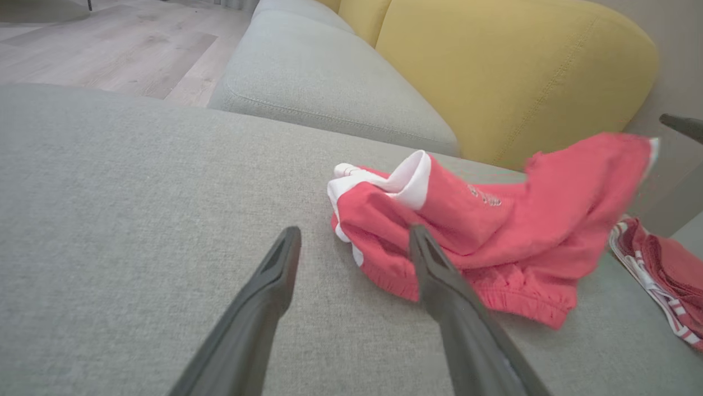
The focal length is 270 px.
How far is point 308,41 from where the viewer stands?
84.4 centimetres

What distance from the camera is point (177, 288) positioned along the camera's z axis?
151mm

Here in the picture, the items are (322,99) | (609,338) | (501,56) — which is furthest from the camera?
(501,56)

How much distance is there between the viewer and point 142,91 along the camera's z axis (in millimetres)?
1053

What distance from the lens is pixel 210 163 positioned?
0.24m

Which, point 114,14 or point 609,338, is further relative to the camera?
point 114,14

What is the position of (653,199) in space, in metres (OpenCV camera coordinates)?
(0.674, 0.003, 0.574)

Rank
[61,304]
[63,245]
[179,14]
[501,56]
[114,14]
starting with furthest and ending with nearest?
[179,14], [114,14], [501,56], [63,245], [61,304]

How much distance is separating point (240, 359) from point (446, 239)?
158mm

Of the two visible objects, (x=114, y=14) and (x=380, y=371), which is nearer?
(x=380, y=371)

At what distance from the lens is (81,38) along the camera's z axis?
1.27 m

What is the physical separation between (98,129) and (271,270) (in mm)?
279

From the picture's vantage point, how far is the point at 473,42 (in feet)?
2.38

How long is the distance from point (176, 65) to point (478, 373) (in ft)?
5.62

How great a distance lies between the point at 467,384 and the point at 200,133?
0.31m

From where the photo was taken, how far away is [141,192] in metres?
0.20

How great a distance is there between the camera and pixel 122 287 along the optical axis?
14.3 cm

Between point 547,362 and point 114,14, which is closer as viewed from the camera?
point 547,362

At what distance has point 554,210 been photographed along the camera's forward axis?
25.7 centimetres

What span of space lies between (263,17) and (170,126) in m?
1.02

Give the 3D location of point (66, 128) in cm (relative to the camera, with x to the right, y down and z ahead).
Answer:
(-25.3, -6.2, 23.5)

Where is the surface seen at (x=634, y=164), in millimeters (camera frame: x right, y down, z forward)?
(310, -38, 286)

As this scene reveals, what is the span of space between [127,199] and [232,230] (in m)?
0.08
